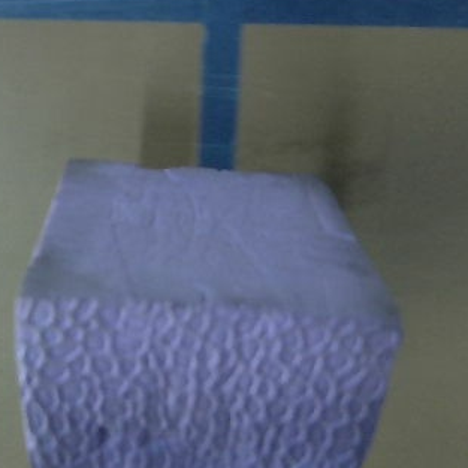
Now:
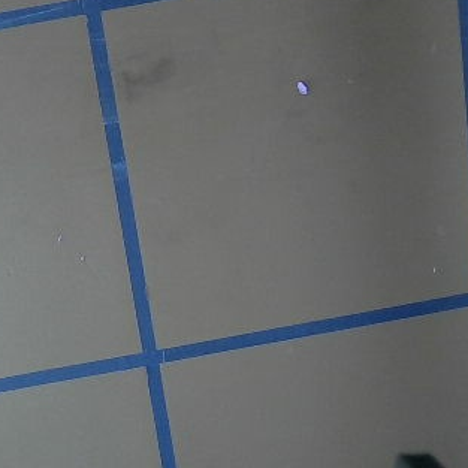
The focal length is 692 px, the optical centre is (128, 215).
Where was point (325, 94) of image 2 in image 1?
out of view
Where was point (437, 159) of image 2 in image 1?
out of view
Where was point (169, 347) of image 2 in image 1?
out of view
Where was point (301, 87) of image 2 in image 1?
out of view
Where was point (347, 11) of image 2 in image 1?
out of view
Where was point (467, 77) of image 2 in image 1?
out of view
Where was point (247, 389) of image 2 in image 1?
out of view
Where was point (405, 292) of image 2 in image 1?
out of view
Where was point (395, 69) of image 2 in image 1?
out of view
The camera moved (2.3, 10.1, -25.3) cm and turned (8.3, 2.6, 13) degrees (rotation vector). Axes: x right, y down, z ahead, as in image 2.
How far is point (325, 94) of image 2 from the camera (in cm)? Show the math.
In image 1: out of view, so can't triangulate
Depth by eye ≈ 45.3 cm
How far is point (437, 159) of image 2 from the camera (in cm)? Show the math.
In image 1: out of view, so can't triangulate
Depth by eye ≈ 46.5 cm
